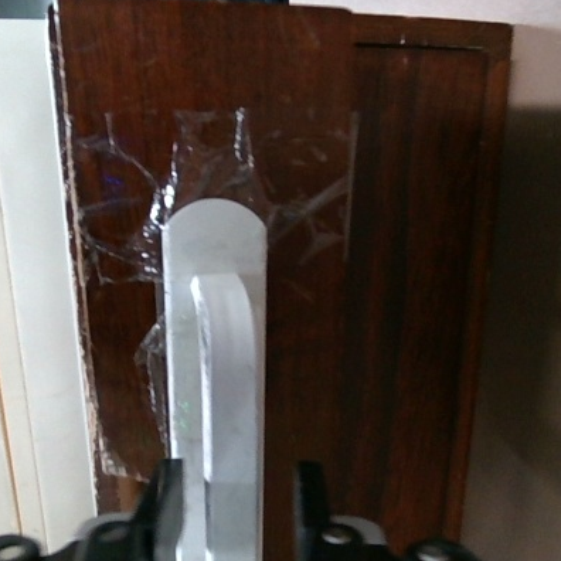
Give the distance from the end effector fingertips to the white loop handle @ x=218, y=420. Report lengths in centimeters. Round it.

3 cm, roughly.

